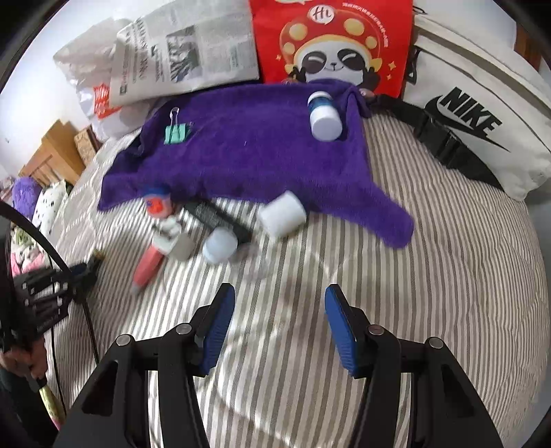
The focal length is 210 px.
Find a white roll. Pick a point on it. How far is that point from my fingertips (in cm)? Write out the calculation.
Where the fingertips would meet: pixel (281, 292), depth: about 12.9 cm
White roll: pixel (284, 215), depth: about 16.0 cm
Forward = object depth - fingertip depth = 16.0 - 12.9 = 3.1 cm
Right of the fingertips: about 0.2 cm
Down from the fingertips: about -5.1 cm
Distance = sqrt(forward^2 + right^2 + down^2) = sqrt(3.1^2 + 0.2^2 + (-5.1)^2) = 6.0 cm
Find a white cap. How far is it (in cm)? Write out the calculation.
Position in the image: (220, 244)
Edge pixels: (207, 262), (231, 231)
Size in the image = sqrt((231 - 207)^2 + (262 - 231)^2) = 39 px
Real size: about 3.0 cm
Distance from the camera = focal length * real size / size in the image = 210 * 3.0 / 39 = 16.2 cm
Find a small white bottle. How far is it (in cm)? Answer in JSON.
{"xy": [326, 125], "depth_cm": 21.1}
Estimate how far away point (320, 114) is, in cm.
20.8
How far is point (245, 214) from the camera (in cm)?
19.6
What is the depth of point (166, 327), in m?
0.151
